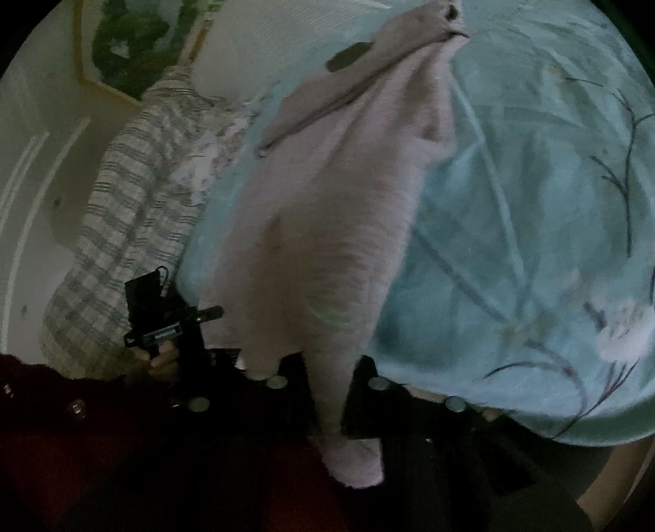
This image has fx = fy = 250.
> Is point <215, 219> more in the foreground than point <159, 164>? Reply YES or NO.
YES
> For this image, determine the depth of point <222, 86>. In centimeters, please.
70.6 centimetres
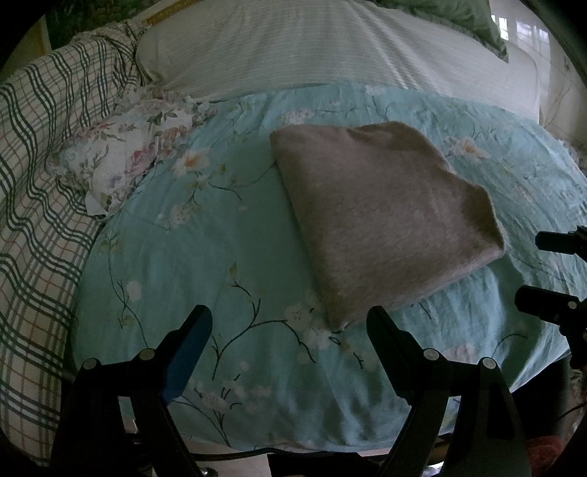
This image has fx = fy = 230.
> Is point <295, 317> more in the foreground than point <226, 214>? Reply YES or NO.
YES
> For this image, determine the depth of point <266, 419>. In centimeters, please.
15.3 centimetres
